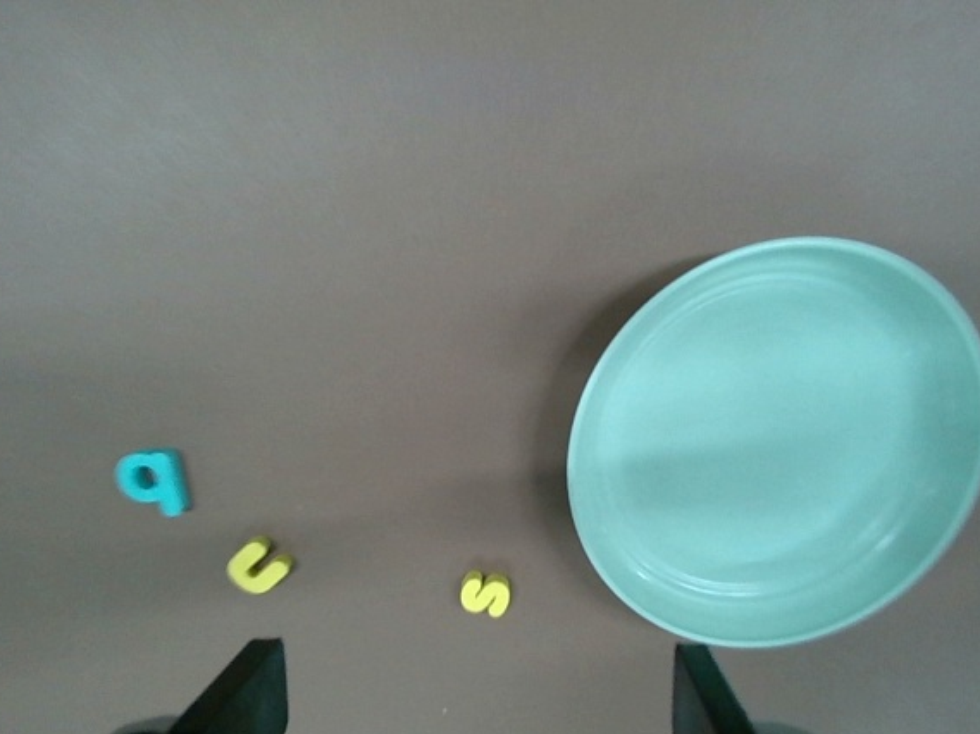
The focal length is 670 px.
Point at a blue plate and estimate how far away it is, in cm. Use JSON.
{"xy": [784, 431], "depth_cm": 32.2}
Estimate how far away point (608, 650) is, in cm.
35.7
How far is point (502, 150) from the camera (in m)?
0.279
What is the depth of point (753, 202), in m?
0.292
